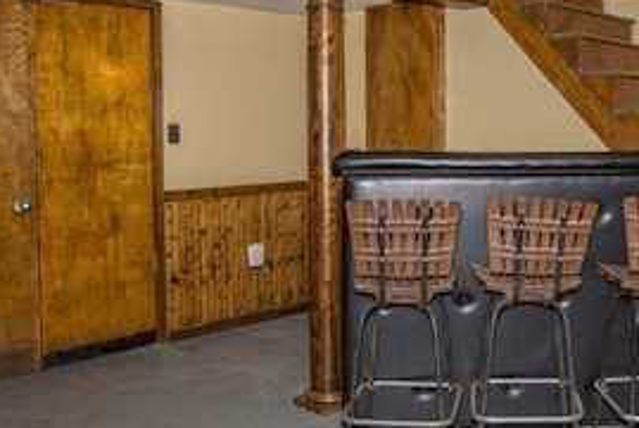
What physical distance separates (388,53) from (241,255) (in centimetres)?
178

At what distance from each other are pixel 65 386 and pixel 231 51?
92.4 inches

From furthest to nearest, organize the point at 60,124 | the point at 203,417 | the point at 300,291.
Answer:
1. the point at 300,291
2. the point at 60,124
3. the point at 203,417

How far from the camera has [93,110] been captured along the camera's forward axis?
482 cm

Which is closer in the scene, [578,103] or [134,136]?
[578,103]

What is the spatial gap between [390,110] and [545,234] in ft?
9.42

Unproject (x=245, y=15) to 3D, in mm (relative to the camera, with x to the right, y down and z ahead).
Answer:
(-496, -1431, 5345)

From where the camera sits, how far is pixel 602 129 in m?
3.67

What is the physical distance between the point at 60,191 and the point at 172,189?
685 millimetres

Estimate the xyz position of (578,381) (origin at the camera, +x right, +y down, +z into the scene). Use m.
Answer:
(1.14, 0.74, 3.12)

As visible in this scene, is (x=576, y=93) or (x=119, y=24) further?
(x=119, y=24)

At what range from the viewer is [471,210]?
3109 millimetres

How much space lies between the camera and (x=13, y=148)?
457cm

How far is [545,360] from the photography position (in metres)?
3.14

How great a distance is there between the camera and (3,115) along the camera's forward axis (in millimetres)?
4530

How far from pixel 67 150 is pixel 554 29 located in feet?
9.75

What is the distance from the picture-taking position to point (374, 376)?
3235mm

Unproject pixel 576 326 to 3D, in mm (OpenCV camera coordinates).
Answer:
(1124, 499, 3085)

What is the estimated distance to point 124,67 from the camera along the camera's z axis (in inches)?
193

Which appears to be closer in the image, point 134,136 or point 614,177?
point 614,177

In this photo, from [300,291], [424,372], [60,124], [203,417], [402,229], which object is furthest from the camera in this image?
[300,291]

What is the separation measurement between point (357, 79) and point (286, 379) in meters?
2.35

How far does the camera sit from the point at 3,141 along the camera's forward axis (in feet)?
14.9
